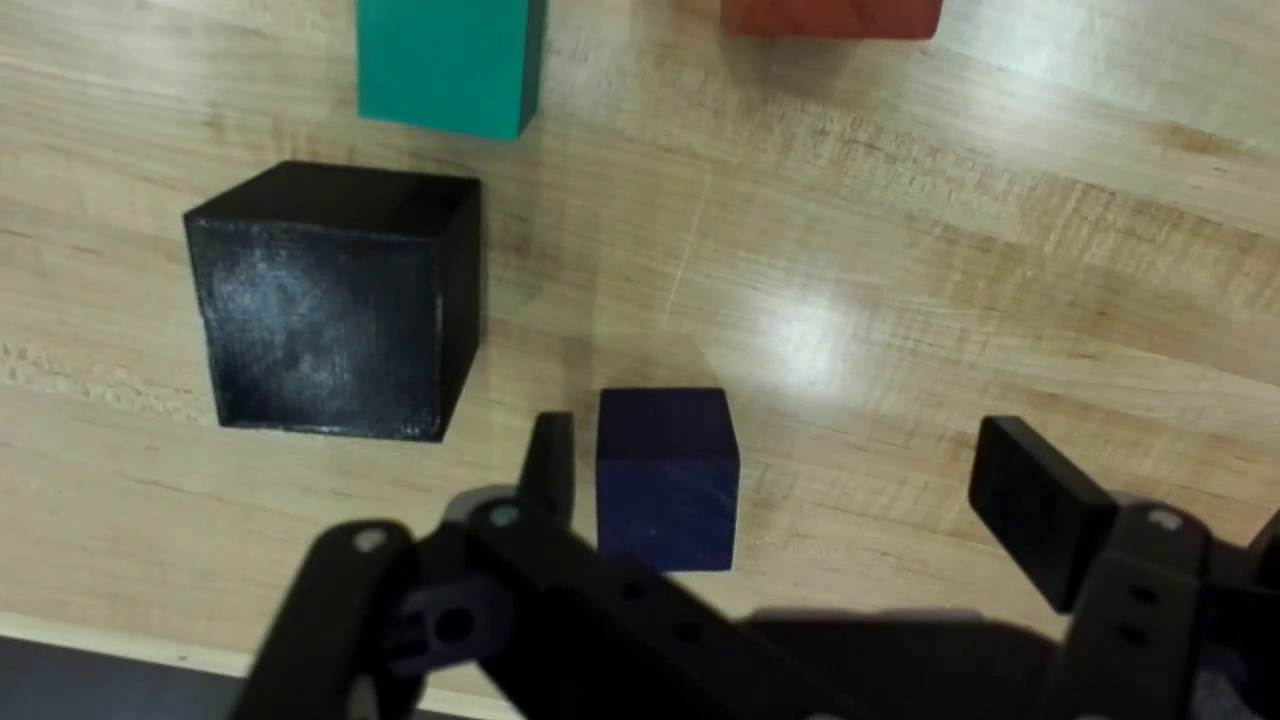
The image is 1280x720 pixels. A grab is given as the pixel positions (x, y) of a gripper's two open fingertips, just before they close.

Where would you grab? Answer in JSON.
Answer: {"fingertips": [[574, 470], [755, 463]]}

